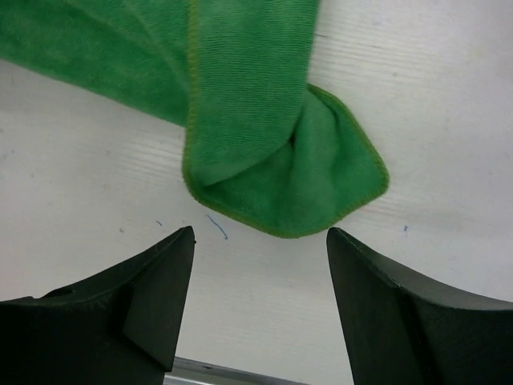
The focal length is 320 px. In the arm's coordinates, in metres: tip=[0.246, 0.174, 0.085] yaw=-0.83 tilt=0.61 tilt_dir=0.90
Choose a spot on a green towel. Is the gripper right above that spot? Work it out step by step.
Green towel: pixel (280, 158)
Going straight down, the gripper lands at: (272, 196)
Gap right in the image ≈ 0.007 m
Gap up in the image ≈ 0.028 m
Image right, in the arm's axes = (cos(yaw), sin(yaw)) = (cos(-0.83), sin(-0.83)) = (0.675, -0.738)
Image up, in the arm's axes = (-sin(yaw), cos(yaw)) = (0.738, 0.675)
Move = gap right * image right + gap up * image up = 0.007 * (0.675, -0.738) + 0.028 * (0.738, 0.675) = (0.025, 0.014) m
New position = tip + move = (0.246, 0.174) + (0.025, 0.014) = (0.271, 0.188) m
Distance to move = sqrt(0.025^2 + 0.014^2) = 0.029 m
Lined up (within 0.02 m)? 0.029 >= 0.02, so no
